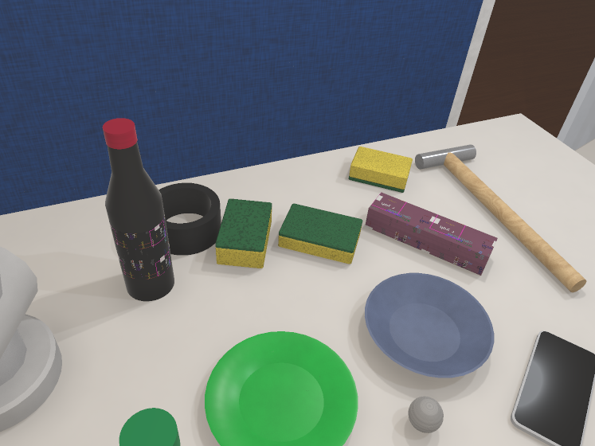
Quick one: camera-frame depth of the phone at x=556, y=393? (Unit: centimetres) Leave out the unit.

55.1

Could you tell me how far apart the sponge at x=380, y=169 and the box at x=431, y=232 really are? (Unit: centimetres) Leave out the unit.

16.3

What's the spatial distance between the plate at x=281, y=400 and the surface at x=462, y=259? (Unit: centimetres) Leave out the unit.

32.2

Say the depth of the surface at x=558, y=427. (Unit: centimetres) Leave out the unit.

52.1

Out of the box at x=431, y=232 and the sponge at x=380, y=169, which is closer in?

box

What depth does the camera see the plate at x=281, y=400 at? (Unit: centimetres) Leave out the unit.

53.1

